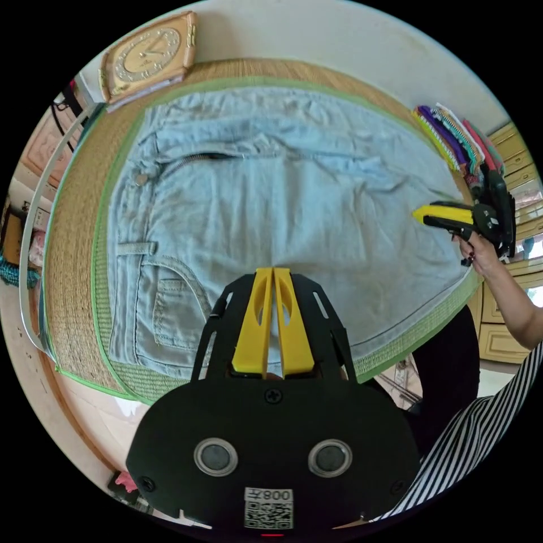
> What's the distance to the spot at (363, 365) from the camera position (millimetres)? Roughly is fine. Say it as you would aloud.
One hundred ninety-one millimetres.
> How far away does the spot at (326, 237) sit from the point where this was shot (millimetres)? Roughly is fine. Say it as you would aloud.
One hundred ninety-eight millimetres.
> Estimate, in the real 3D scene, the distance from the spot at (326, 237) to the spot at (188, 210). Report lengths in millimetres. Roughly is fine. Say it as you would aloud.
One hundred eighty-seven millimetres.
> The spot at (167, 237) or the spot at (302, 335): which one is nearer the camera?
The spot at (302, 335).
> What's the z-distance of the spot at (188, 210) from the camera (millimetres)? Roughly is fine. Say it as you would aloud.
One hundred eighty millimetres.
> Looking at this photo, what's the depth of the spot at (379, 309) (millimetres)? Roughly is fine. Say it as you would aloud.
Two hundred millimetres.
